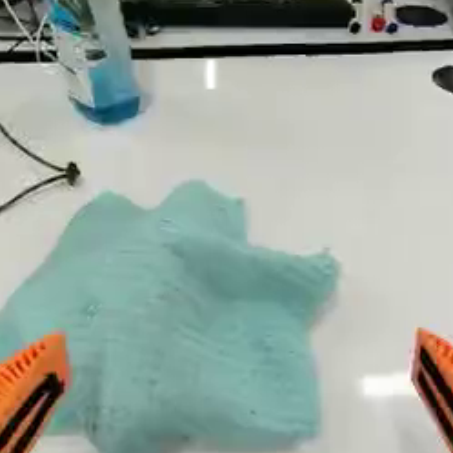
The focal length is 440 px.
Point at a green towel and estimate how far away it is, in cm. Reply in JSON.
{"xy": [173, 324], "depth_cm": 22.3}
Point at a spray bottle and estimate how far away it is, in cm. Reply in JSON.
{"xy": [86, 24], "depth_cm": 38.8}
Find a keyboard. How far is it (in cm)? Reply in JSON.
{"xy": [237, 10], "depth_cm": 65.3}
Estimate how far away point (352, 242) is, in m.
0.337
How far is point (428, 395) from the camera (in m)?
0.167
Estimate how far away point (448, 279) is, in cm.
31.2
